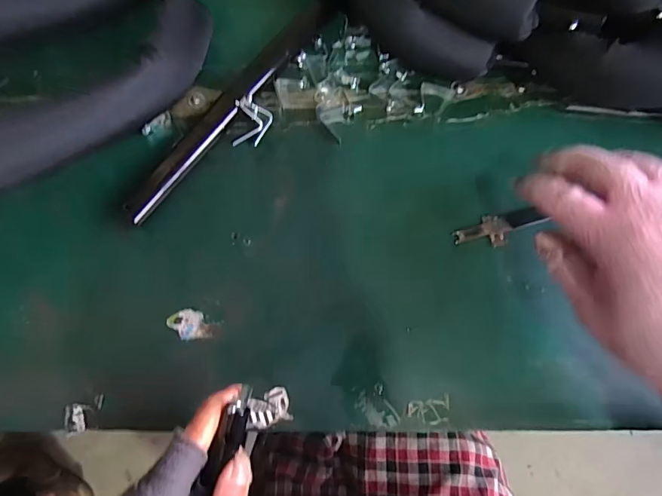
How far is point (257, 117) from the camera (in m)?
0.344
